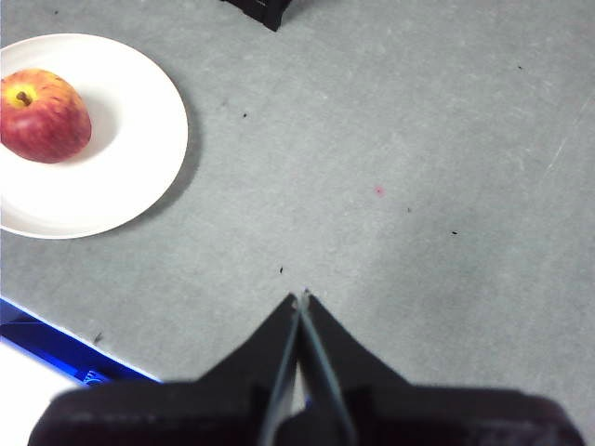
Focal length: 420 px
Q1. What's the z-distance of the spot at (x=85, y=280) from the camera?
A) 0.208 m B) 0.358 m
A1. B

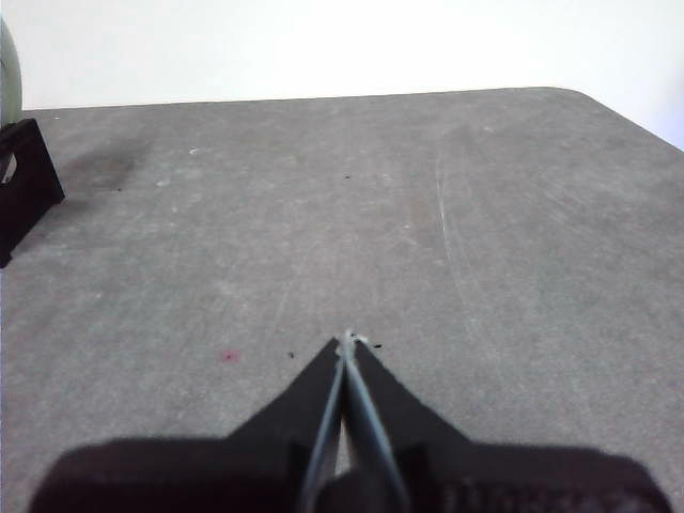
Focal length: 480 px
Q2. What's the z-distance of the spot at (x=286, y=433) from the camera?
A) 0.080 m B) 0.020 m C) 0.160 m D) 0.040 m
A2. A

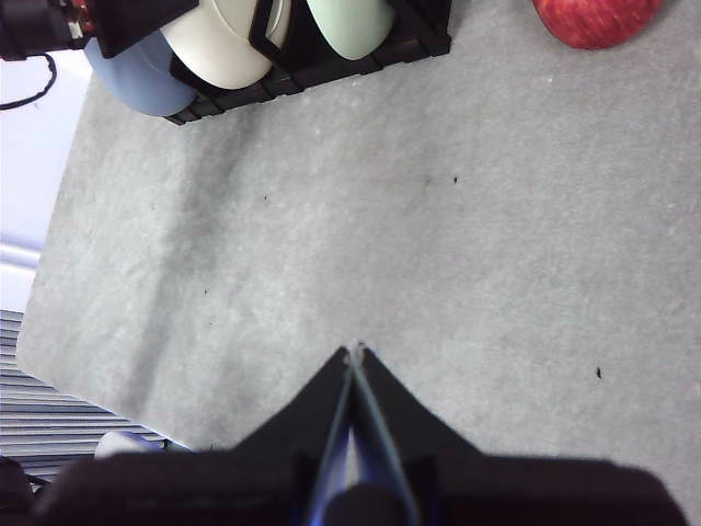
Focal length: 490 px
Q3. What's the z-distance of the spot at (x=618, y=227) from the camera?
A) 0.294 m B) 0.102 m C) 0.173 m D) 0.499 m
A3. A

